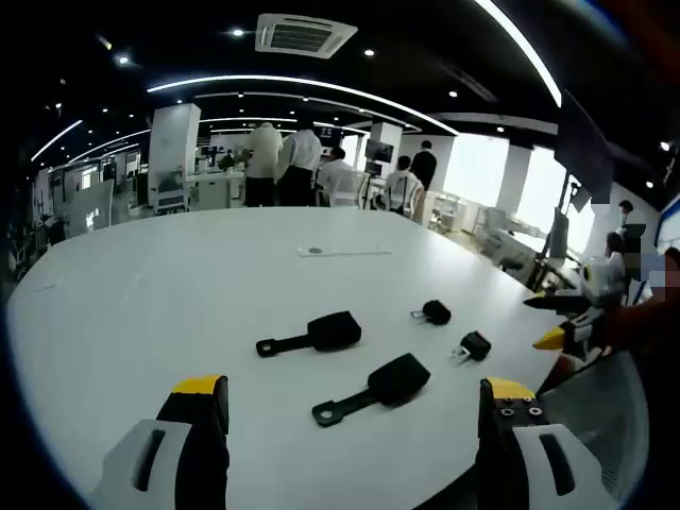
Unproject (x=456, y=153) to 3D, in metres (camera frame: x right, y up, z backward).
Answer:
(2.478, 2.749, -4.299)

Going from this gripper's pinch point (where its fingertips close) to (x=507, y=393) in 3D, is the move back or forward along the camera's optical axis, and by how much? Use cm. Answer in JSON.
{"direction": "back", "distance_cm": 4.2}

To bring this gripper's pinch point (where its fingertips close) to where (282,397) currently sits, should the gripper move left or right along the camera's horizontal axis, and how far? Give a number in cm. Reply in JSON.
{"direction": "left", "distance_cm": 8.8}

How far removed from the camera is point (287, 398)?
238 millimetres

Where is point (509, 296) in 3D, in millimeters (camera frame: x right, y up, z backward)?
(511, -82, -587)

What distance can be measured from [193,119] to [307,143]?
3.65 meters

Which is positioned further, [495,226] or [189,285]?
[495,226]

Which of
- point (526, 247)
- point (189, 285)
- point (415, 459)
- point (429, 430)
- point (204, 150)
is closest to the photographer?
point (415, 459)

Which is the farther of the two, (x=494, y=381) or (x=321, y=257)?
(x=321, y=257)

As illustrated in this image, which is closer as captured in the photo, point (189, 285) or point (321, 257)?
point (189, 285)

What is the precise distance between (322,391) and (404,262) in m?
0.50

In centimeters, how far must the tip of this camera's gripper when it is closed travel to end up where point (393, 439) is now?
17.1

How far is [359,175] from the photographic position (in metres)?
2.71

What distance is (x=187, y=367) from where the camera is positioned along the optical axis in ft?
0.76

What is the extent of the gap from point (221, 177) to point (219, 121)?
417.0cm

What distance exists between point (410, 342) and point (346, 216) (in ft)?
2.81

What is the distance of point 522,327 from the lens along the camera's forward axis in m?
0.44

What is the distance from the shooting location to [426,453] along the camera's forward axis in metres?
0.19

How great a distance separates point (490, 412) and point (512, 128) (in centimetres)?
519.3

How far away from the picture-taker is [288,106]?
4.97 m

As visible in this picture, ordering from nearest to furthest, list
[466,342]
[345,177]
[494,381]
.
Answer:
[494,381]
[466,342]
[345,177]

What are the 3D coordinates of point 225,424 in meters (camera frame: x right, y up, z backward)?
(-0.053, -0.066, -0.069)

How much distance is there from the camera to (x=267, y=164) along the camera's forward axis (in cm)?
229.9

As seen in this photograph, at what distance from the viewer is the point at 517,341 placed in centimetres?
39.0

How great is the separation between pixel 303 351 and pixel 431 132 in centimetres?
628.2

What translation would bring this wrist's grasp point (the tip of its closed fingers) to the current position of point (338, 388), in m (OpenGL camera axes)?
(-0.019, -0.095, -0.151)

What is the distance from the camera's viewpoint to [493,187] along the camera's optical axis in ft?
11.85
